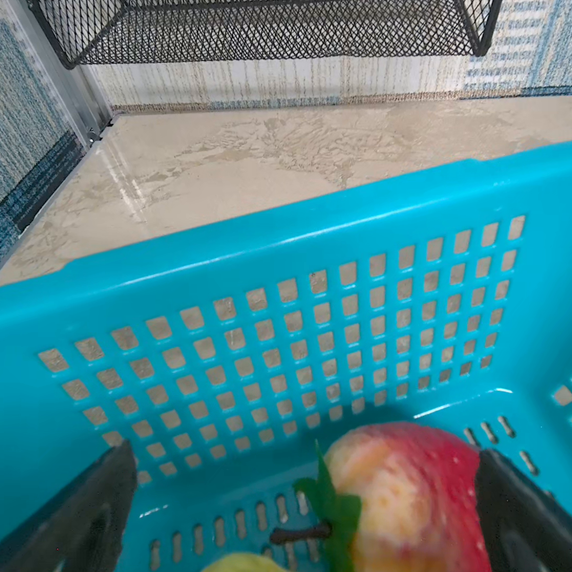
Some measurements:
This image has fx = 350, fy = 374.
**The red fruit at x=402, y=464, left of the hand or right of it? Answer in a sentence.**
To reach the red fruit at x=402, y=464, the hand has to go right.

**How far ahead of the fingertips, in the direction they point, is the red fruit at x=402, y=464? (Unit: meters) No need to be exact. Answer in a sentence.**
Projected onto the approach axis, the distance from the fingertips to the red fruit at x=402, y=464 comes to 0.01 m.

